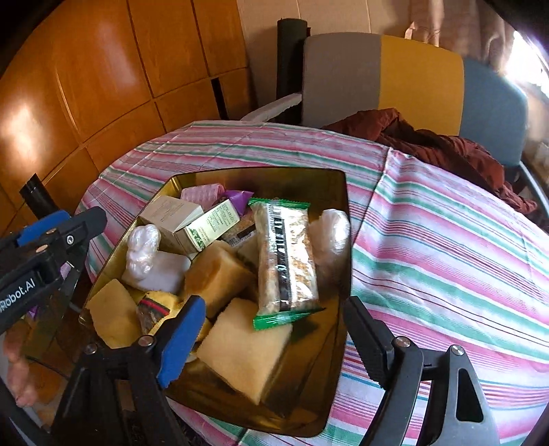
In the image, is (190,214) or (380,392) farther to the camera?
(190,214)

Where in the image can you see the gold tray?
[343,191]

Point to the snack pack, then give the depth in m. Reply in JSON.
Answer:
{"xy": [286, 257], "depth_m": 0.168}

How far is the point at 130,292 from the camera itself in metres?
0.227

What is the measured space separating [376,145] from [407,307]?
36.0cm

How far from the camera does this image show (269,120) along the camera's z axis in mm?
775

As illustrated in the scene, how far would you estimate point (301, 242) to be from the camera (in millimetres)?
179

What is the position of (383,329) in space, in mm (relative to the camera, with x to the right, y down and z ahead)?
(47, 38, 76)

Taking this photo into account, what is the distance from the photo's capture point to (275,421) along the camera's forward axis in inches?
5.06

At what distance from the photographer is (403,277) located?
197 mm

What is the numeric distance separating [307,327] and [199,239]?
0.139 m

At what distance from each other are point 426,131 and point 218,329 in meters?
0.641

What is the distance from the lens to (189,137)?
1.951 feet

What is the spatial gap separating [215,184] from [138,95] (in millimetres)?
810

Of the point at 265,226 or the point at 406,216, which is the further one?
the point at 406,216

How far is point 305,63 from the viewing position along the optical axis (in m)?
0.735

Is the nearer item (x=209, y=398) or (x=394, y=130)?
(x=209, y=398)

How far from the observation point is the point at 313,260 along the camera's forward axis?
0.594 feet

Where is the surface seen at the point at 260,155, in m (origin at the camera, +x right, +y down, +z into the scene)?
(-0.025, -0.173, 0.410)
